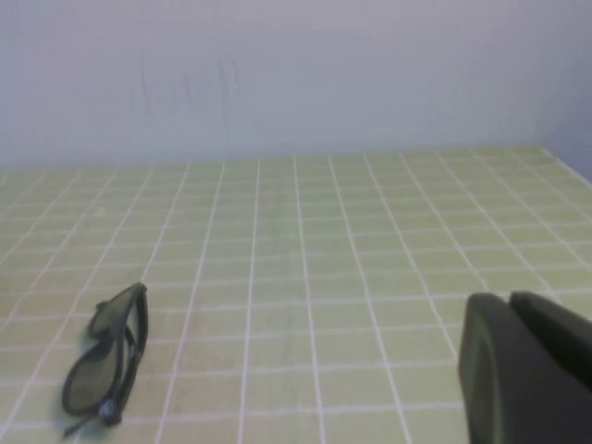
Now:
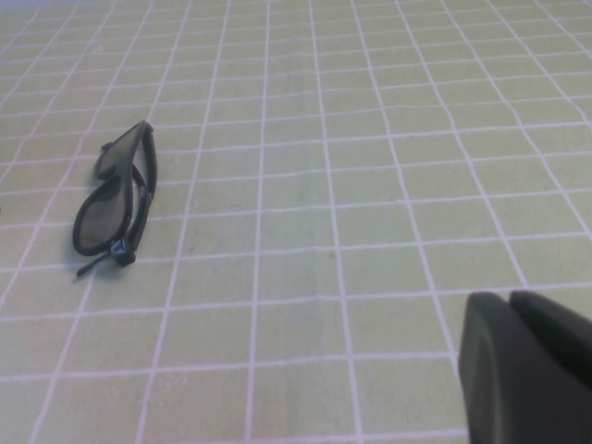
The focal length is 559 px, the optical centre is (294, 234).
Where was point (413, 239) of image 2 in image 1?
[393, 402]
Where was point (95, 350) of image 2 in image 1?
out of view
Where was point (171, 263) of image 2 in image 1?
[156, 424]
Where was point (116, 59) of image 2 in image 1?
[116, 220]
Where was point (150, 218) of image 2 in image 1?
[138, 377]
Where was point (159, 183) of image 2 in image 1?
[149, 342]
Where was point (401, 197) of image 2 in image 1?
[381, 360]
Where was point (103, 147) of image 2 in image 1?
[97, 305]
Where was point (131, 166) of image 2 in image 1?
[125, 326]
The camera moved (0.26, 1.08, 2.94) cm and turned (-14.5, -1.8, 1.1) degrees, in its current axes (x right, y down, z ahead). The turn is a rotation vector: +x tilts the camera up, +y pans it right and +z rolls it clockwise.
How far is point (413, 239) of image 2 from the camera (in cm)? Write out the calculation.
Same point in image 1: (393, 402)
Lens distortion: small
Corrected for the turn = (393, 402) rotated by (14.5, 1.8, -1.1) degrees = (409, 254)
Disparity in y = 254 − 239 = 15 px
Pixels from centre = 254 − 234 = 20 px
Depth = (focal length × move down − pixels from centre × move ahead) ÷ disparity = (559 × 1.08 − 20 × 2.94) ÷ 15 = (603.72 − 58.8) ÷ 15 = 544.92 ÷ 15 = 36.3 cm
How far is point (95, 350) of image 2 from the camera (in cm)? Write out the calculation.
Same point in image 1: out of view, so can't triangulate
Depth by eye ≈ 30.8 cm
